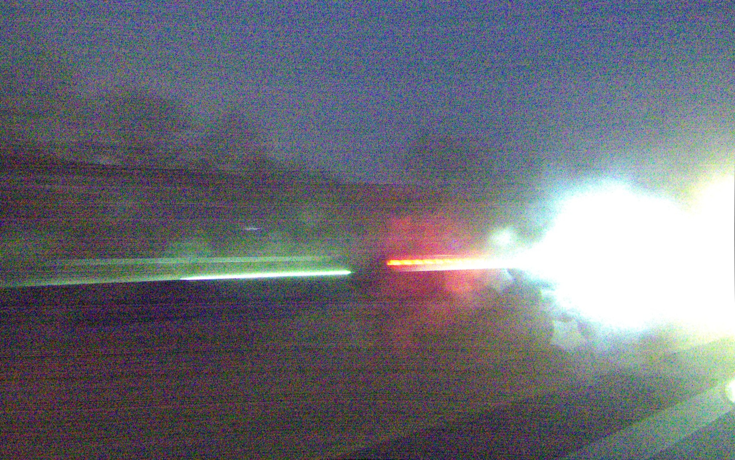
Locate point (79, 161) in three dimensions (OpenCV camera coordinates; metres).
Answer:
(-21.67, -5.13, 28.12)

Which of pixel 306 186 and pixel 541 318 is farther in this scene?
pixel 306 186

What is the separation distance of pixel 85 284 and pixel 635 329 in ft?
20.8

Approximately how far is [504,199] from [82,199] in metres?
46.3

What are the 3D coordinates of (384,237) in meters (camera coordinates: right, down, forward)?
(1.31, 0.41, 35.91)

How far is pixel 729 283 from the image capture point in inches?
263

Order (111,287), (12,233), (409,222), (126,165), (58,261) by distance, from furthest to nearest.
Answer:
(409,222), (126,165), (12,233), (58,261), (111,287)

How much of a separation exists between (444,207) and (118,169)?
32768 mm

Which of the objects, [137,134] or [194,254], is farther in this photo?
[137,134]

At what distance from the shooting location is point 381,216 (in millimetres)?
40804

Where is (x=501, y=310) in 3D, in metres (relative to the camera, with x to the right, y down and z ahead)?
(1.29, 0.73, 3.70)

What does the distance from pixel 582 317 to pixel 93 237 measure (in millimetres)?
28423

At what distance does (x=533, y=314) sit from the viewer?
155 inches

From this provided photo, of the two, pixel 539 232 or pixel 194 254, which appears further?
pixel 539 232

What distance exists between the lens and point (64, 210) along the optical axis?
25.9m

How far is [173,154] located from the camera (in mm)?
34653

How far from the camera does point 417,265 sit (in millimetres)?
5656

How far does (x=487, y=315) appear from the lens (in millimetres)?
3593

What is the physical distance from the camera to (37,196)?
25198 mm

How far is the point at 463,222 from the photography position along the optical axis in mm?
43661

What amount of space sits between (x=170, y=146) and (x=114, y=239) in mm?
12934

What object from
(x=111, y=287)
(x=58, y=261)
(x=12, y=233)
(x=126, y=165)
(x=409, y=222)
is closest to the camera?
(x=111, y=287)

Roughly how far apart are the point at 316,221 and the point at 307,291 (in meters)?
29.4
